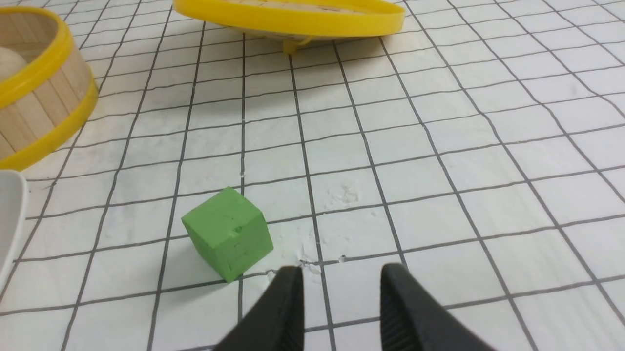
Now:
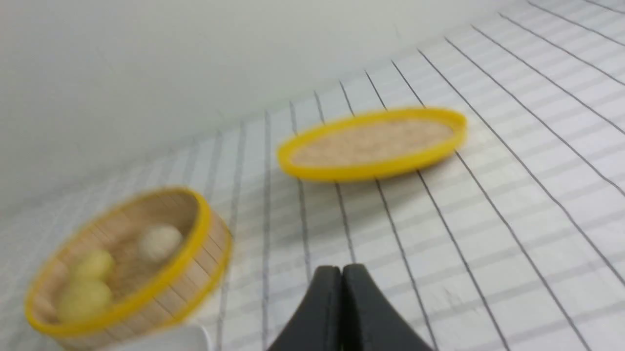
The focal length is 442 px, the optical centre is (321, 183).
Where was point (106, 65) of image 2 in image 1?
out of view
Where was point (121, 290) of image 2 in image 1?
out of view
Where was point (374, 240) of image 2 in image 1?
[273, 124]
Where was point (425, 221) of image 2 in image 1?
[336, 114]
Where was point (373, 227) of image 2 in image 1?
[275, 111]
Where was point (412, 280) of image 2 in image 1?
[307, 172]
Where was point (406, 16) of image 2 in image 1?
out of view
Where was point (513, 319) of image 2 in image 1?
[414, 223]
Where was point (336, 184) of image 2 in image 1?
[240, 61]
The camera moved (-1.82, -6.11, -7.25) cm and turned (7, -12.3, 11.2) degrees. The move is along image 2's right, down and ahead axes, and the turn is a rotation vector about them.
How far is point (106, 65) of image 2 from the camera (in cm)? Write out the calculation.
Same point in image 1: out of view, so can't triangulate
Estimated depth ~ 72.5 cm
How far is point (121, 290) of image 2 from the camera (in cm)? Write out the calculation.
Same point in image 1: out of view, so can't triangulate
Estimated depth ~ 49.6 cm
